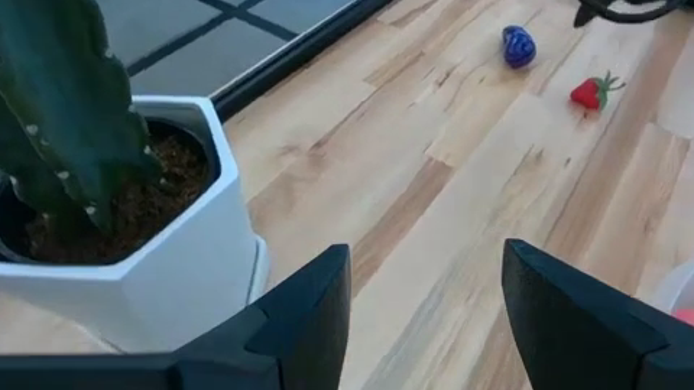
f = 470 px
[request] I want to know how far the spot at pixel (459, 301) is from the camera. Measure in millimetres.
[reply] Around 358 mm.
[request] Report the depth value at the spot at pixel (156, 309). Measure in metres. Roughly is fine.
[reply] Around 0.25 m.
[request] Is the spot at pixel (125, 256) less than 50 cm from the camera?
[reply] Yep.
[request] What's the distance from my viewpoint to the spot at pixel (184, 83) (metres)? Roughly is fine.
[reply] Around 1.94 m.
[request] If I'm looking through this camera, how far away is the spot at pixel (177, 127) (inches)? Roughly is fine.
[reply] Around 12 in.
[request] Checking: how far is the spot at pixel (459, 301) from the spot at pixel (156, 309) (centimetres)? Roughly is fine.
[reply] Around 21 cm.
